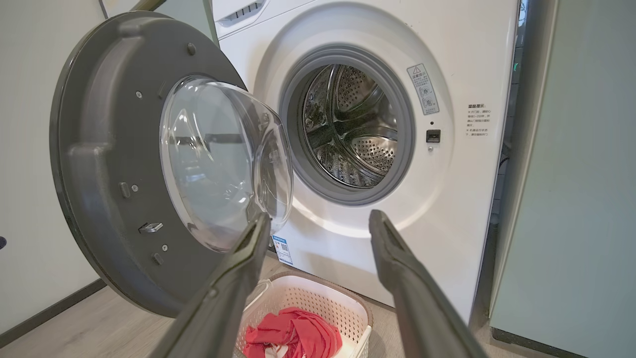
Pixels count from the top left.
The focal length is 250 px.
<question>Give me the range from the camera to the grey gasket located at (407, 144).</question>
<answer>0.443 m</answer>
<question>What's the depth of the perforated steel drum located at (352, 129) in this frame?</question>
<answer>0.843 m</answer>
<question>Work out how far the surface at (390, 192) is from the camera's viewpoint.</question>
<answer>0.518 m</answer>
